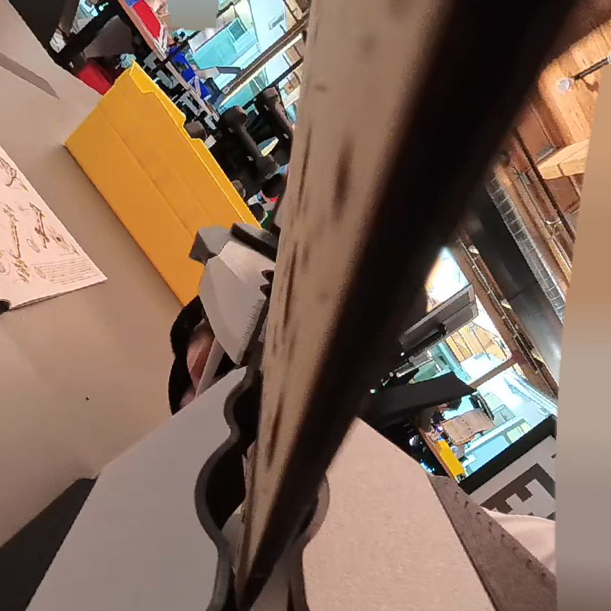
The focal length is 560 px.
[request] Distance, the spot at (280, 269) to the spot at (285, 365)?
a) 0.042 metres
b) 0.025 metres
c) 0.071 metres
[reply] a
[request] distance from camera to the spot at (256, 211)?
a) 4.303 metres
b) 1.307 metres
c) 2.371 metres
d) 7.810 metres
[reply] b
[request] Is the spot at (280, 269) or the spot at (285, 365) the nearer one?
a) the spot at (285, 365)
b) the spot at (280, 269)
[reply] a
